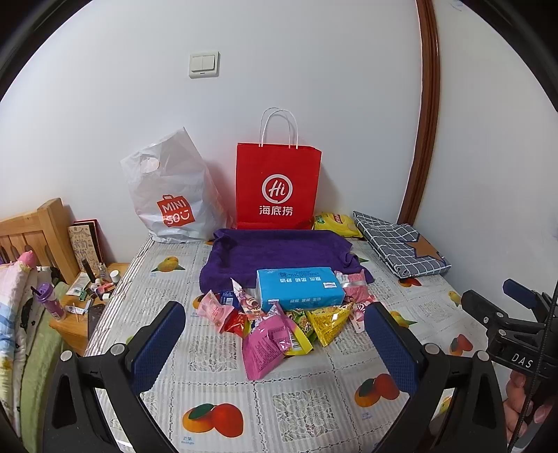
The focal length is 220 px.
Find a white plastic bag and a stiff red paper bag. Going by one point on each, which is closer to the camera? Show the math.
White plastic bag: pixel (173, 191), depth: about 48.4 cm
Stiff red paper bag: pixel (276, 176), depth: about 56.2 cm
Comparison: 48.4 < 56.2
Closer to the camera: white plastic bag
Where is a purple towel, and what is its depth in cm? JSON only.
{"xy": [241, 252], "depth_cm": 56.3}
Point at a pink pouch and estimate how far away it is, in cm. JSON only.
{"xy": [210, 308], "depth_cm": 35.0}
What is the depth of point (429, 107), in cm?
52.8
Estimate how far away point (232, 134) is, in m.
0.57
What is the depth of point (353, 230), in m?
0.68
